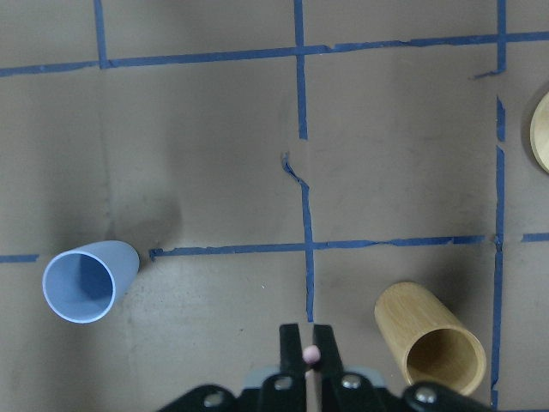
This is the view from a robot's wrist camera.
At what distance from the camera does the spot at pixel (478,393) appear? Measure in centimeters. About 52.3cm
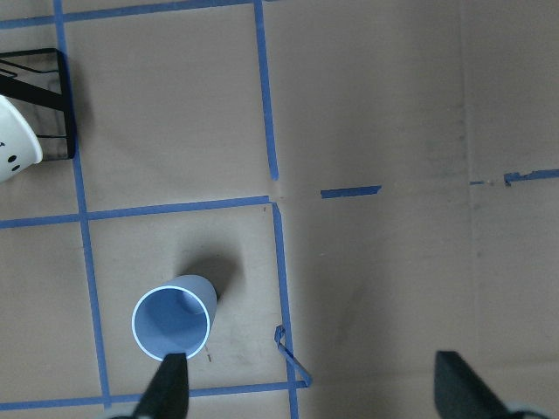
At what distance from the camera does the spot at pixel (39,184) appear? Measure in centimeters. About 49.9cm
